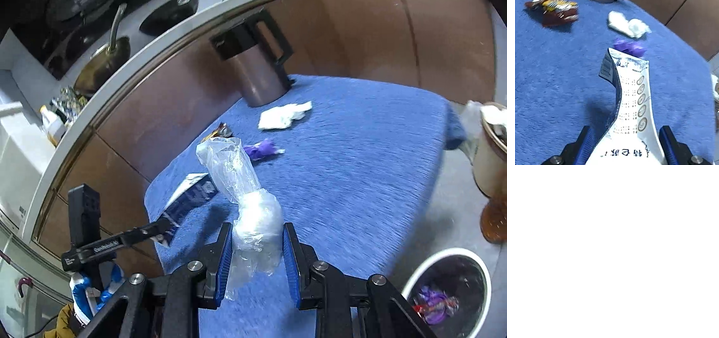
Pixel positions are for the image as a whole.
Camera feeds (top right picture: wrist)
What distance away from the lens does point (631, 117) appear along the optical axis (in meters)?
0.12

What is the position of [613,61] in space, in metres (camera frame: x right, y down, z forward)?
(-0.004, -0.020, 0.155)

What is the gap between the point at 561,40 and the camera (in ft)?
0.86

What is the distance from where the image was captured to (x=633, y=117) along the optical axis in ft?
0.39

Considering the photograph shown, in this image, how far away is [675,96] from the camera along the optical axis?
30.9 centimetres

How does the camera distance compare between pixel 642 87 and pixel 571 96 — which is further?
pixel 571 96

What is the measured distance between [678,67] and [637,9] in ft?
0.85

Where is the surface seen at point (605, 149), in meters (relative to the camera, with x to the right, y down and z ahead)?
(-0.008, 0.043, 0.096)

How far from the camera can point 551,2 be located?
9.87 inches

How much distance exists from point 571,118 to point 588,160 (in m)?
0.11

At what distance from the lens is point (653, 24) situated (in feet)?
1.58

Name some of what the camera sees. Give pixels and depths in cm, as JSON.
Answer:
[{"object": "crushed white milk carton", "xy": [629, 128], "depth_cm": 11.1}]

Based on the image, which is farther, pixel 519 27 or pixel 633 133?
pixel 519 27

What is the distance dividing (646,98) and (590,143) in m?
0.06

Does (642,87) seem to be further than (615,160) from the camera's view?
Yes

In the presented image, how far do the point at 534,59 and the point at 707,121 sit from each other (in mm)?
359

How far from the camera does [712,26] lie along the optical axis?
948 mm

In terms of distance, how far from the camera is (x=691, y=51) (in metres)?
0.50
